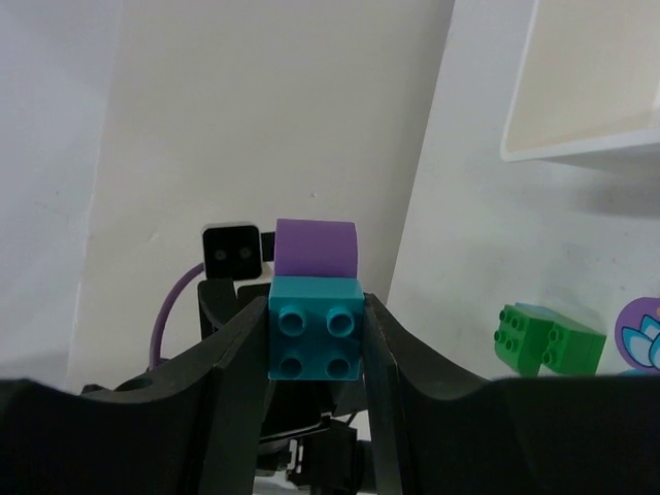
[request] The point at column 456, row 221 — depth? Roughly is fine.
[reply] about 527 millimetres
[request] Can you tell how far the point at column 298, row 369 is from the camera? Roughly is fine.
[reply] about 136 millimetres
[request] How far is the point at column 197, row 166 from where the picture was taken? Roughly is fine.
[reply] about 730 millimetres
